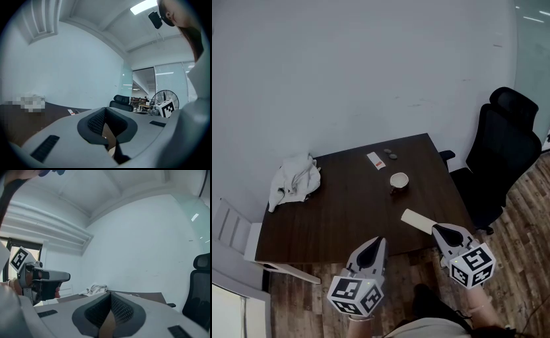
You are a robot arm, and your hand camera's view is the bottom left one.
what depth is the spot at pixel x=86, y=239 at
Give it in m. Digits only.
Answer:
1.979
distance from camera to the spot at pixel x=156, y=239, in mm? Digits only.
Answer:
817
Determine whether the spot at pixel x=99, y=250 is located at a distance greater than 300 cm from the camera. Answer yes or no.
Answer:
No.
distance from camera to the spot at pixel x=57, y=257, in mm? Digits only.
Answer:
1423
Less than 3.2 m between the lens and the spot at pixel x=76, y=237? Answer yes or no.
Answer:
Yes.
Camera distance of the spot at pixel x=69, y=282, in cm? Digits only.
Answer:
147.9
